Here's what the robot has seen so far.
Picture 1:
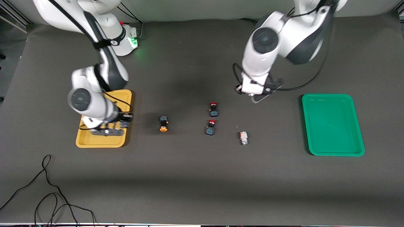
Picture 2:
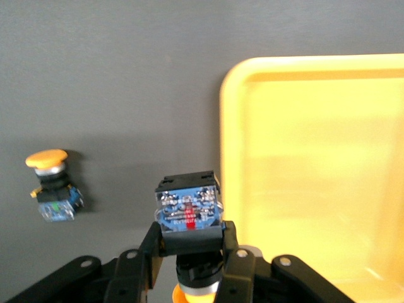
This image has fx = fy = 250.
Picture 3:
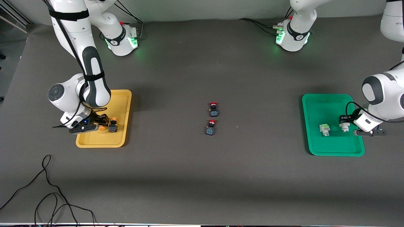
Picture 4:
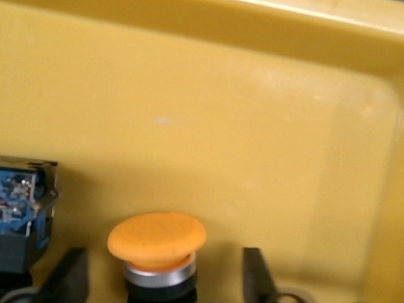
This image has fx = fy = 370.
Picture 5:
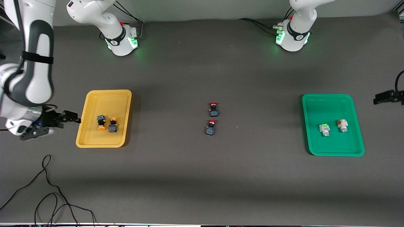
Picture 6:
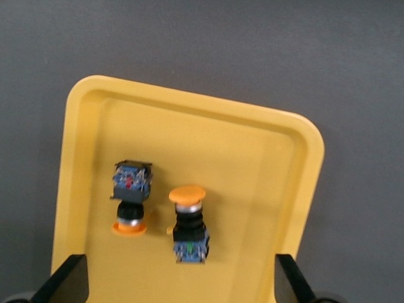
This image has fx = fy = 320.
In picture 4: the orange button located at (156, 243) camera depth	14 centimeters
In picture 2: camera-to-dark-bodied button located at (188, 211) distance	14 centimeters
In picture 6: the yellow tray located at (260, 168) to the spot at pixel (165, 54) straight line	16 centimeters
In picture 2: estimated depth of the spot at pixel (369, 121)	28 centimeters
